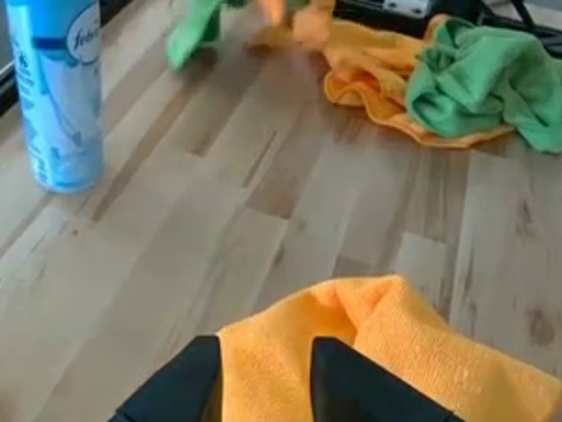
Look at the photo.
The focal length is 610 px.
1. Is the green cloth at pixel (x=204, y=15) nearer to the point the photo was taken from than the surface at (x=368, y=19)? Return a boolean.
true
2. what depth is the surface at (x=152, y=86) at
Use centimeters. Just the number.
59.7
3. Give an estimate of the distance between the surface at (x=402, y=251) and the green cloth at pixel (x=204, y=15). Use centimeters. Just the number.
31.5
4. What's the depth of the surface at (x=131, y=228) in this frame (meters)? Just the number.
0.451
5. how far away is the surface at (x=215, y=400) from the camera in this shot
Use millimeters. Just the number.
85
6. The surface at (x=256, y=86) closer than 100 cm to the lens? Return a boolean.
true
